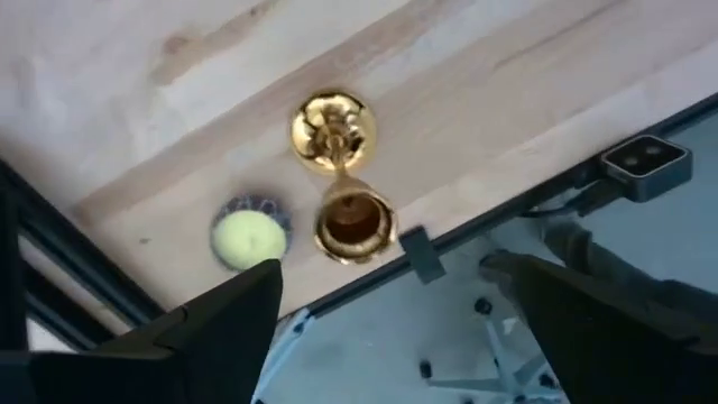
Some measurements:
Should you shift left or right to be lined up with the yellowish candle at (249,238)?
Left.

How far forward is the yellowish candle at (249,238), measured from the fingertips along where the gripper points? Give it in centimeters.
15.3 centimeters.

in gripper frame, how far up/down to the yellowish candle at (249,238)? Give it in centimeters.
Down by 6.2 centimeters.

